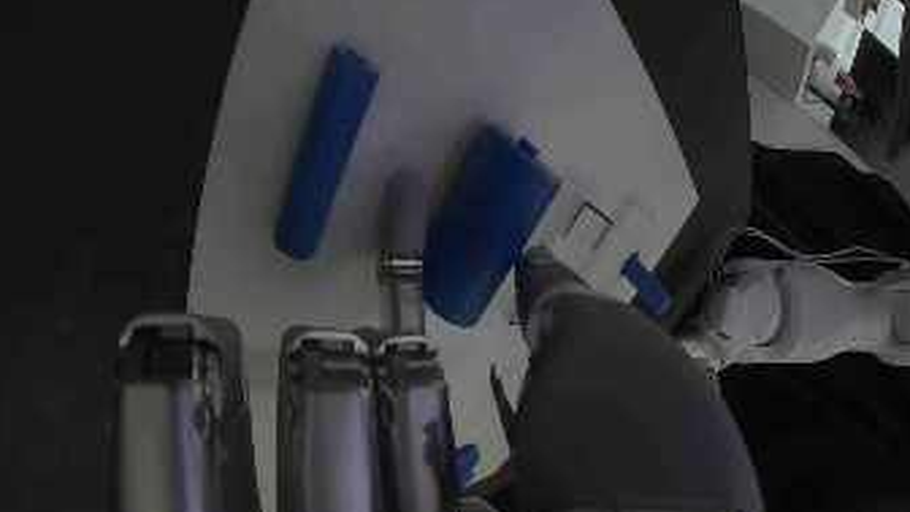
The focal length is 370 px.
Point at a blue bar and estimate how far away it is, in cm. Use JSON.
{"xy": [323, 153], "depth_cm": 9.3}
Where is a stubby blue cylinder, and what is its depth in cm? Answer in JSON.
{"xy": [486, 220], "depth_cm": 12.7}
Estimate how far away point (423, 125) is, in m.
0.120
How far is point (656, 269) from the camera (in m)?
0.356
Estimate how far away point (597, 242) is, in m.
0.202
